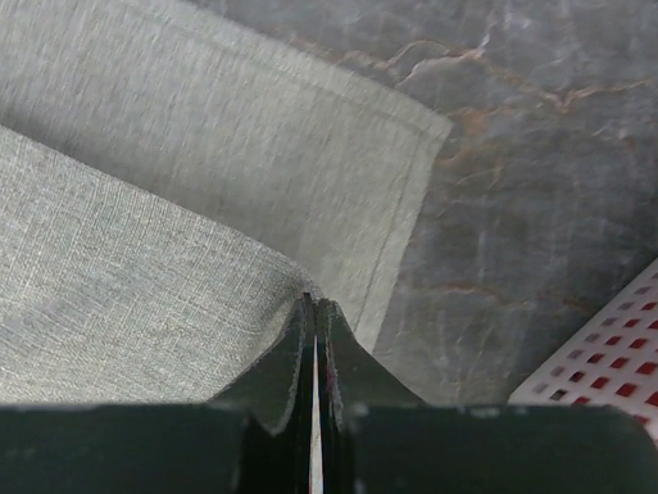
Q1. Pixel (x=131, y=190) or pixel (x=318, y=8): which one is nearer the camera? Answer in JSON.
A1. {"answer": "pixel (x=131, y=190)"}

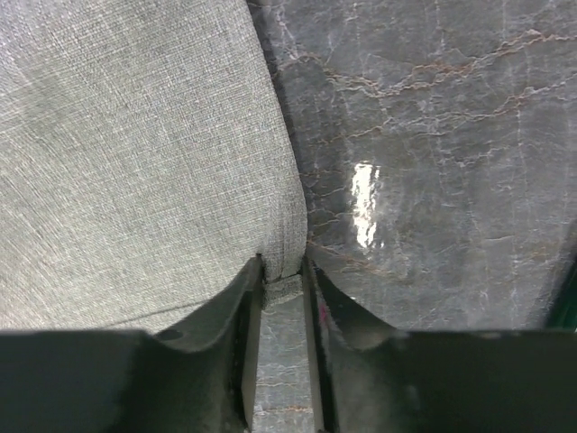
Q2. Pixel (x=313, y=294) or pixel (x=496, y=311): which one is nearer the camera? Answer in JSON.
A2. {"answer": "pixel (x=313, y=294)"}

